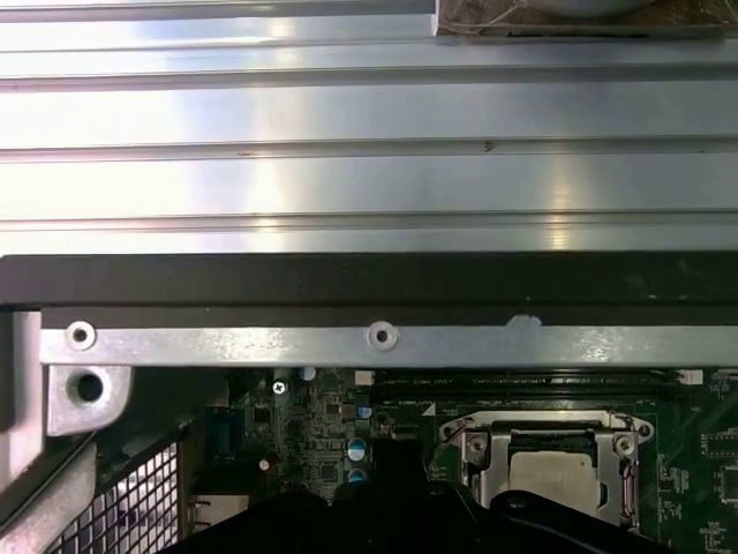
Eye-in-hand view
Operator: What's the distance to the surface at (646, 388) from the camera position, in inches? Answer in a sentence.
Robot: Relative to the camera, the surface at (646, 388) sits at a depth of 8.6 inches.
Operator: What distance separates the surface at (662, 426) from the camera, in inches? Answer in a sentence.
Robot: Looking through the camera, the surface at (662, 426) is about 8.6 inches away.
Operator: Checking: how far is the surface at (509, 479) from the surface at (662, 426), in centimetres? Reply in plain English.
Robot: Straight-line distance, the surface at (509, 479) to the surface at (662, 426): 8.0 centimetres.
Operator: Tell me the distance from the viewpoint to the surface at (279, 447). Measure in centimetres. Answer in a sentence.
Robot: The estimated depth of the surface at (279, 447) from the camera is 22.2 centimetres.
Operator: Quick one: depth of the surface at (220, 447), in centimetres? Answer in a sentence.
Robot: The distance between the lens and the surface at (220, 447) is 21.5 centimetres.
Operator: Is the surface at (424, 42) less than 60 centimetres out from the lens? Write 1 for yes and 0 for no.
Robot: 1
